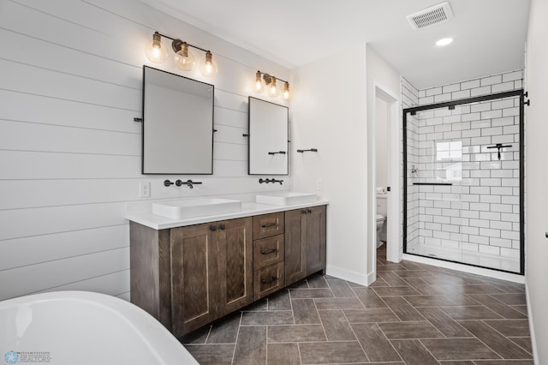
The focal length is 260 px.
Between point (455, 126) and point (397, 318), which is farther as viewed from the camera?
point (455, 126)

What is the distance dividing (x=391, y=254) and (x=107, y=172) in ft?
11.4

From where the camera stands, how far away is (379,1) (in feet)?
7.01

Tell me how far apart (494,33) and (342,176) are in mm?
2034

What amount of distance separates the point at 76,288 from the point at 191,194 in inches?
41.5

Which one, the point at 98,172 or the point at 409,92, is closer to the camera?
the point at 98,172

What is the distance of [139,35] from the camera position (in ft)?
6.90

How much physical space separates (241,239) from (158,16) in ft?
6.56

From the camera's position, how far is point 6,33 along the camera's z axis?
1553 millimetres

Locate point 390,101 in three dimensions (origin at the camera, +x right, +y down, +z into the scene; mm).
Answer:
(1567, -1085, 3506)

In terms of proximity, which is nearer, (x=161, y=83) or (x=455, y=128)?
(x=161, y=83)

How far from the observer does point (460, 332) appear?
1.97 m

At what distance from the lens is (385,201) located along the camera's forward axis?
438cm

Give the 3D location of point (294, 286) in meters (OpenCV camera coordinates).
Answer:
(0.23, 1.12, 2.81)

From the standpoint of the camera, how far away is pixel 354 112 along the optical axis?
2857mm

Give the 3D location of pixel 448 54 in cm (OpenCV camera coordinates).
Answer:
(202, -148, 303)

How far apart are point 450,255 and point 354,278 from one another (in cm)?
160

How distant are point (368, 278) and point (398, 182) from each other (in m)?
1.42

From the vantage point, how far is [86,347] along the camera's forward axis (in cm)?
123

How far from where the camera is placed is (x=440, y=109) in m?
3.56

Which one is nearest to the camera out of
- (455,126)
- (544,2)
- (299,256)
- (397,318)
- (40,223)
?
(544,2)

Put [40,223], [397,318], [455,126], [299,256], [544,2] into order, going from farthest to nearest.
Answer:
[455,126] > [299,256] > [397,318] > [40,223] > [544,2]

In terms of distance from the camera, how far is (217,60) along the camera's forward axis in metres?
2.63
